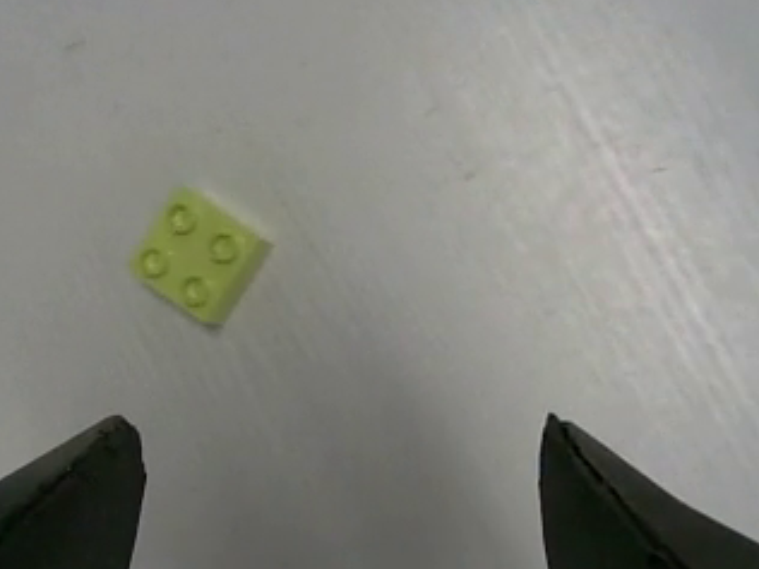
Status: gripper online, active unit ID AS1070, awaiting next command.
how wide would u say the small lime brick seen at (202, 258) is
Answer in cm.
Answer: 3.5
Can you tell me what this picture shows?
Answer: A yellow-green toy brick lies on a pale, lightly scratched surface, with two dark gripper fingers at the bottom corners.
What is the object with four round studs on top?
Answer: It is a toy building brick.
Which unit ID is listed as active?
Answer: AS1070
